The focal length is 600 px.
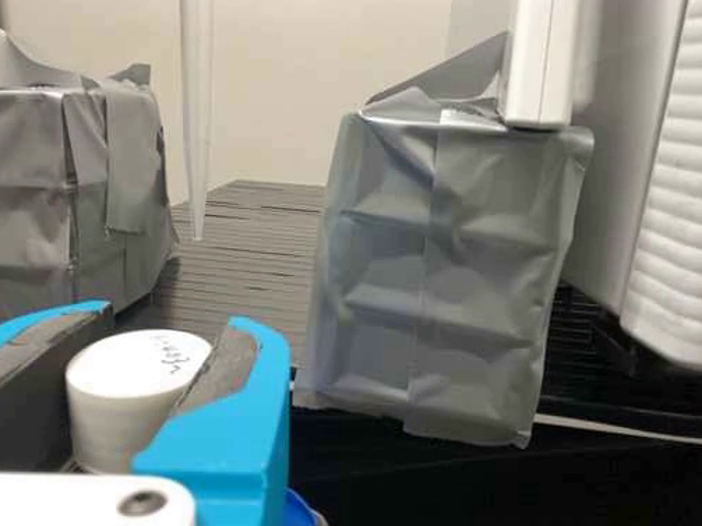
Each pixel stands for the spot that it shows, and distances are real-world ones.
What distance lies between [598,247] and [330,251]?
4.31 inches

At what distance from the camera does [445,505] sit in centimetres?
40.8

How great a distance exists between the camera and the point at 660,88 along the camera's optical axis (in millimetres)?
212

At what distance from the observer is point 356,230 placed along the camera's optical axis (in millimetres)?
221

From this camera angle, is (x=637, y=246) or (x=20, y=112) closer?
(x=637, y=246)

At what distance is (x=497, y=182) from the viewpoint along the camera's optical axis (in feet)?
0.68

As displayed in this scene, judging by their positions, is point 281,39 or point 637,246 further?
point 281,39

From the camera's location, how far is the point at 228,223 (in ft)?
1.81

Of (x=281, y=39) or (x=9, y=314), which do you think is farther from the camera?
(x=281, y=39)

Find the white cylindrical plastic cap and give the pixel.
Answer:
(143,366)

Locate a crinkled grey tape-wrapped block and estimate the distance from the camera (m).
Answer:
(445, 268), 0.220 m

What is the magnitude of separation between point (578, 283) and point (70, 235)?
0.22m

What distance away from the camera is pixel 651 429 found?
25.7 centimetres

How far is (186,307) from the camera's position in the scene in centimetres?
34.2

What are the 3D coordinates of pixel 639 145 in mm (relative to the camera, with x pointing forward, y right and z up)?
(222, 102, 41)

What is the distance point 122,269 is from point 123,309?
0.03m

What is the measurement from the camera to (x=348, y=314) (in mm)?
231

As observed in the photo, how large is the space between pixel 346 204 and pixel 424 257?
3.4 cm

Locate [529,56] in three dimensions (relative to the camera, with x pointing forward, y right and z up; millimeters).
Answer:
(194, 55, 64)
